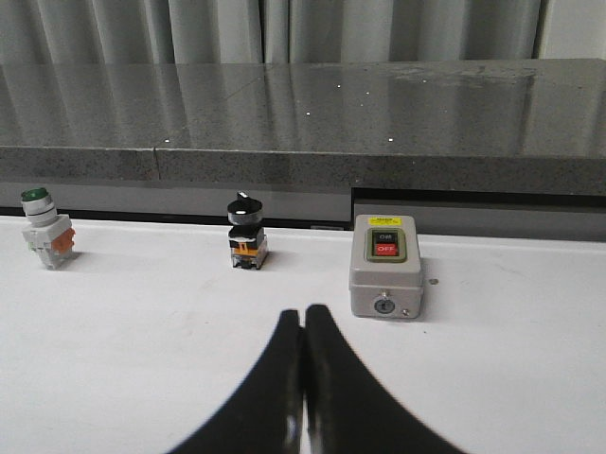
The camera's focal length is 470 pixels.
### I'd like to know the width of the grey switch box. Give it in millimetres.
56 millimetres.

